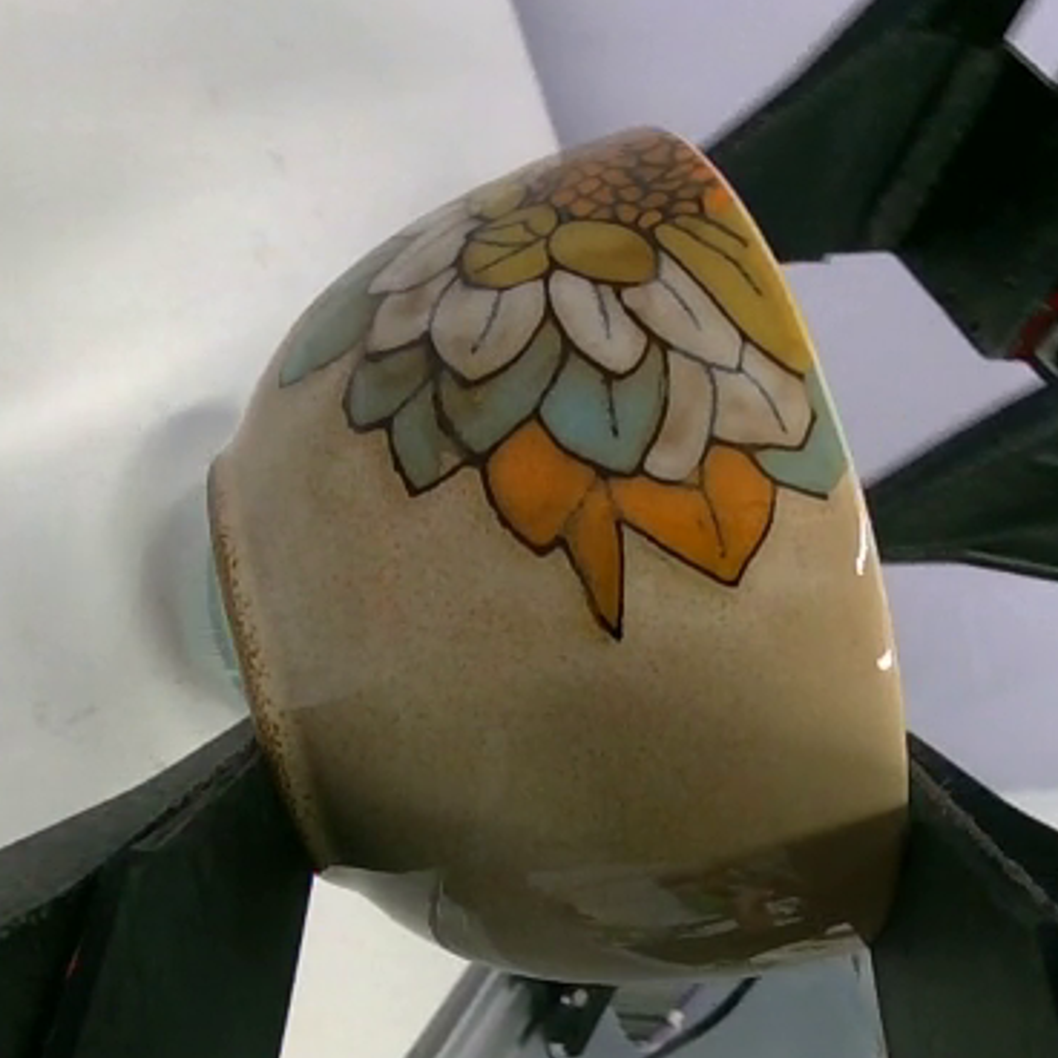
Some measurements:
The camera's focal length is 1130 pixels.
(1) How far from the camera would you say the flowered beige bowl is?
[a] 6.0 inches
[b] 4.2 inches
Solution: b
(2) Tell me the width of the flowered beige bowl in the real world.
[a] 1.5 inches
[b] 2.6 inches
[c] 4.3 inches
Solution: b
(3) What is the longest dimension of the flowered beige bowl?
[a] 5.6 inches
[b] 1.5 inches
[c] 2.4 inches
[d] 3.7 inches
Solution: d
